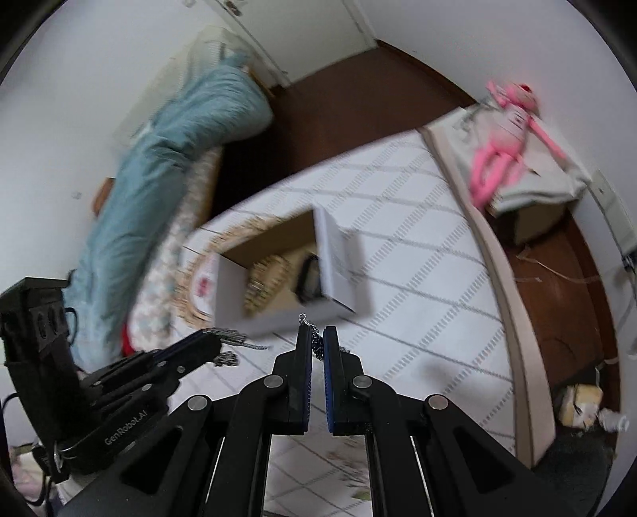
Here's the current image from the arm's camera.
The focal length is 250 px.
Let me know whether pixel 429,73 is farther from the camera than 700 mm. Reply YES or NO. YES
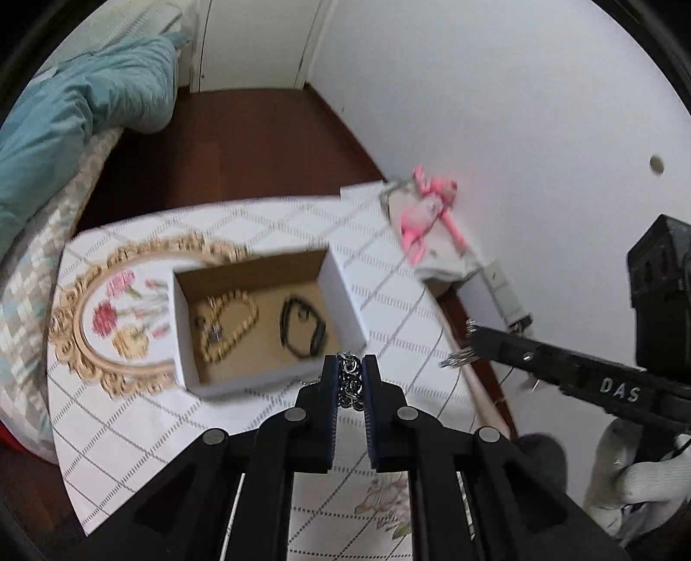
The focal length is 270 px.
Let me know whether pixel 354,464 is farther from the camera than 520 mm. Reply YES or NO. NO
